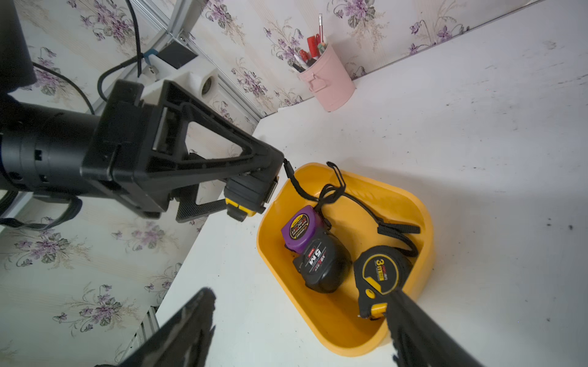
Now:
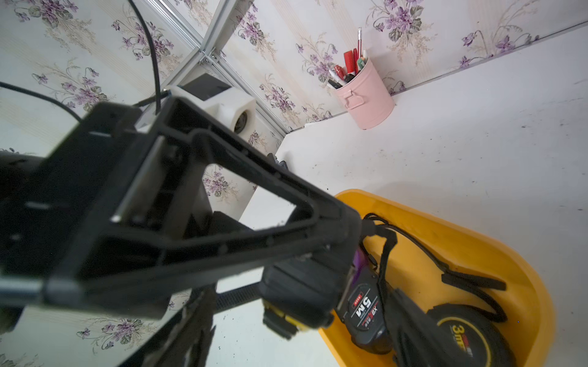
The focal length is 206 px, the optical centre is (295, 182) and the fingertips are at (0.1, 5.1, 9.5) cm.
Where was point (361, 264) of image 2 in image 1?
[317, 225]
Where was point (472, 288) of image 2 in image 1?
[398, 234]
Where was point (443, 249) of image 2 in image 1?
[380, 207]
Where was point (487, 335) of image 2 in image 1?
[398, 263]
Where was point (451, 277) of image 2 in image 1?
[383, 228]
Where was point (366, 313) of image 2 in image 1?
[316, 261]
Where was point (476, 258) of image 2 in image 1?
[401, 211]
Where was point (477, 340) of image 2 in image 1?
[391, 268]
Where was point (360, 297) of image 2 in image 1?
[313, 249]
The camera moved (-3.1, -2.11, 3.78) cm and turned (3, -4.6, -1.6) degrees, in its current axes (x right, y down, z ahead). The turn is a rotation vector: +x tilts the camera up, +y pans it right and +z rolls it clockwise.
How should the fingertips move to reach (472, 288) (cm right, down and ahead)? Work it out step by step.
In image 1: (398, 234)
Lens distortion: small
Corrected for the turn = (398, 234) rotated by (-3, 4.6, 1.6) degrees = (420, 252)
Disparity in x = 420 - 472 = -52 px
Pixels from centre = 420 - 295 = 125 px
Depth = (focal length * move right - pixels from centre * move ahead) / disparity = (206 * (-3.1) - 125 * 3.78) / (-52) = (-638.6 - 472.5) / (-52) = -1111.1 / (-52) = 21.4 cm
Right of the camera ≈ 18.4 cm
Down from the camera ≈ 10.3 cm
From the fingertips = (right, down, depth) - fingertips = (18.4, 10.3, 21.4) - (0.1, 5.1, 9.5) = (18.3, 5.2, 11.9) cm
Would closing now pinch that exact spot? no
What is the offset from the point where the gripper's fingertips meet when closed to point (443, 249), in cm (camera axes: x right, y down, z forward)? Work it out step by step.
In image 1: (380, 207)
Lens distortion: small
Corrected for the turn = (380, 207) rotated by (-3, 4.6, 1.6) degrees = (400, 222)
Disparity in x = 400 - 443 = -43 px
Pixels from centre = 400 - 295 = 105 px
Depth = (focal length * move right - pixels from centre * move ahead) / disparity = (206 * (-3.1) - 105 * 3.78) / (-43) = (-638.6 - 396.9) / (-43) = -1035.5 / (-43) = 24.1 cm
Right of the camera ≈ 17.3 cm
Down from the camera ≈ 7.3 cm
From the fingertips = (right, down, depth) - fingertips = (17.3, 7.3, 24.1) - (0.1, 5.1, 9.5) = (17.2, 2.2, 14.6) cm
Would closing now pinch that exact spot? no
